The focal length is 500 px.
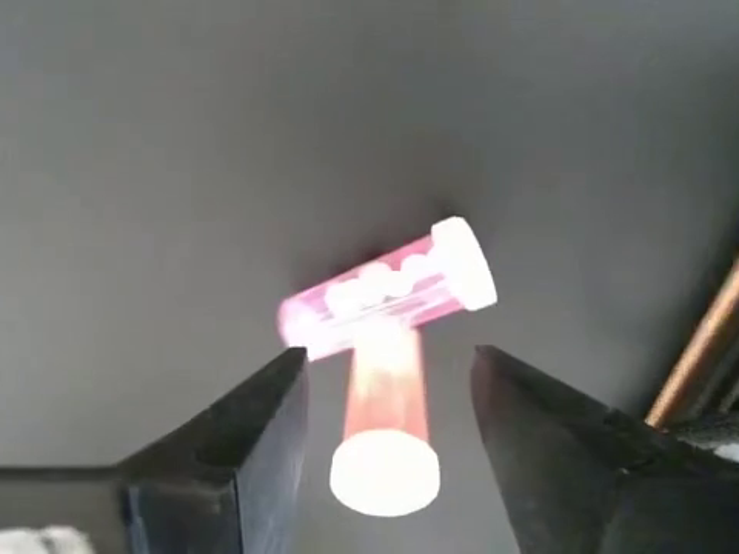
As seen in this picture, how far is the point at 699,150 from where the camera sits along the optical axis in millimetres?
134

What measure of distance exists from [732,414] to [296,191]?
15.2 cm

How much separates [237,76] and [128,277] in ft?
0.269

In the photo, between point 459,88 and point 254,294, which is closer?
point 459,88

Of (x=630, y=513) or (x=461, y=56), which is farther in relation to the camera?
(x=461, y=56)

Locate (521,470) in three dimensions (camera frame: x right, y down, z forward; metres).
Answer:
(0.025, 0.032, 0.083)

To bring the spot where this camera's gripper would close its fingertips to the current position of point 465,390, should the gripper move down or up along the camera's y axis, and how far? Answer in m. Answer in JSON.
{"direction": "down", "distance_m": 0.023}

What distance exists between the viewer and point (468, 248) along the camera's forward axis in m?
0.138

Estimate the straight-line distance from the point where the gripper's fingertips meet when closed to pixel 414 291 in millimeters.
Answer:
39

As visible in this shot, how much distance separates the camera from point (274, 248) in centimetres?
15.9

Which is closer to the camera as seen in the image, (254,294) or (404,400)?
(404,400)

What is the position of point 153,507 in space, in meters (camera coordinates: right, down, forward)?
(-0.017, 0.018, 0.037)

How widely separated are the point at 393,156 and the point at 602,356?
0.329 ft

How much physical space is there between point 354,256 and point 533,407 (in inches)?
3.56

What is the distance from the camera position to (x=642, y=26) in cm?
12.0

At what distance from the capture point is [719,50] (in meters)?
0.122

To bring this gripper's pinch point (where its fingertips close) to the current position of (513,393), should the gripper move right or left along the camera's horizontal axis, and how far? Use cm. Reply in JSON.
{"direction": "right", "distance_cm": 2.0}

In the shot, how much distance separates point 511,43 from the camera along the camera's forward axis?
4.85 inches

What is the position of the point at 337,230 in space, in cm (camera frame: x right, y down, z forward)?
(-1.0, -1.5, 15.4)

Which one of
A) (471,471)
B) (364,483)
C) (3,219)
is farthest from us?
(471,471)

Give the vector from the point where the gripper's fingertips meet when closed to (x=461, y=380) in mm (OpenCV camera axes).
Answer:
(29, 19, 75)

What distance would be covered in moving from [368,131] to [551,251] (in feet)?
0.217

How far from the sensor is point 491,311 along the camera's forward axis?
167 mm

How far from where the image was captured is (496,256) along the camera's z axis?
15.5 cm

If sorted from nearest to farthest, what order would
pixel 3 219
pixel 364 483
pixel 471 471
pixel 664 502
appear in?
pixel 664 502, pixel 364 483, pixel 3 219, pixel 471 471

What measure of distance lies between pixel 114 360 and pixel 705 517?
0.644 ft

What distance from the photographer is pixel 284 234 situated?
6.14 inches
